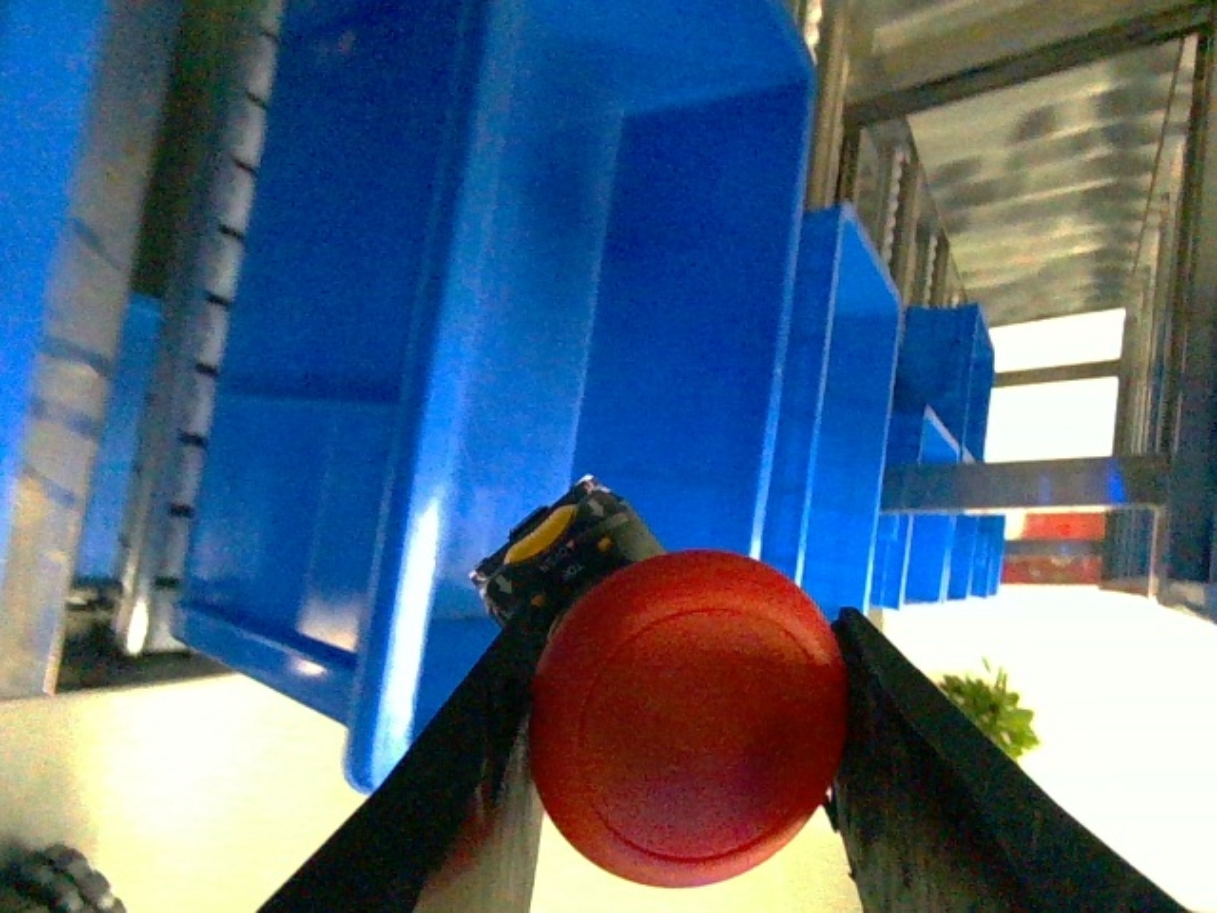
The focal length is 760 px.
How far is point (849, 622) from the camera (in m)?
0.089
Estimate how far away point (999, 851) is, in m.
0.061
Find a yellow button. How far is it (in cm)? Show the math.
Pixel: (542, 537)
Edge pixels: (509, 564), (576, 507)
Size in the image = sqrt((576 - 509)^2 + (564 - 507)^2) = 88 px
True size ≈ 1.3 cm
Depth = focal length * true size / size in the image = 760 * 1.3 / 88 = 11.2 cm
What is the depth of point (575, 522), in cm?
11.3
